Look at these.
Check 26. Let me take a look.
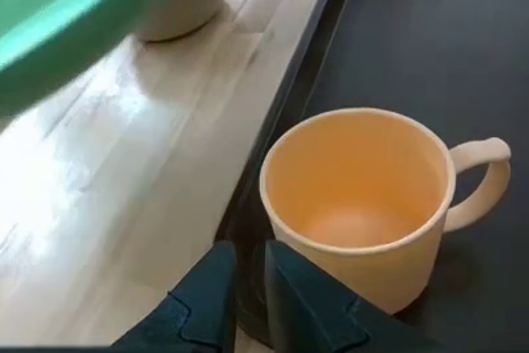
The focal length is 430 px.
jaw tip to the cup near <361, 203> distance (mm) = 168
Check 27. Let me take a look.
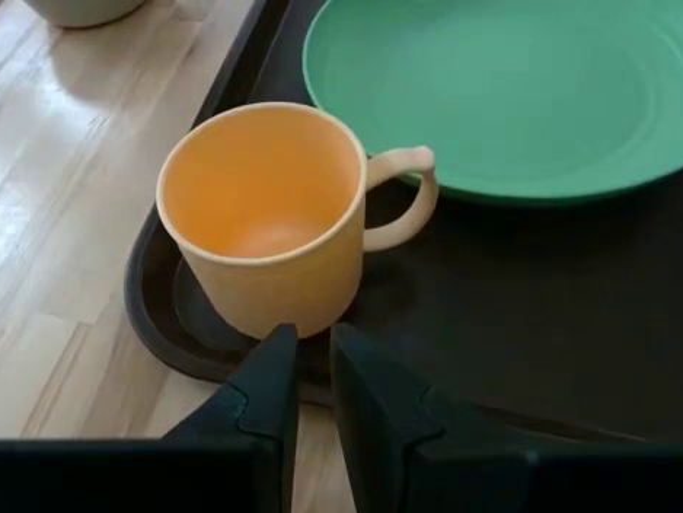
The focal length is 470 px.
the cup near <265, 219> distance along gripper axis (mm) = 154
